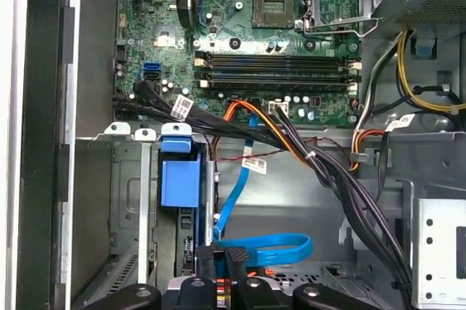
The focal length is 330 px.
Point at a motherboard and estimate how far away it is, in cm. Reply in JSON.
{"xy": [214, 2], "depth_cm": 33.7}
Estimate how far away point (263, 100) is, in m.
0.32
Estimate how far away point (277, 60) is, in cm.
32.6
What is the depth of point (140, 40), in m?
0.34
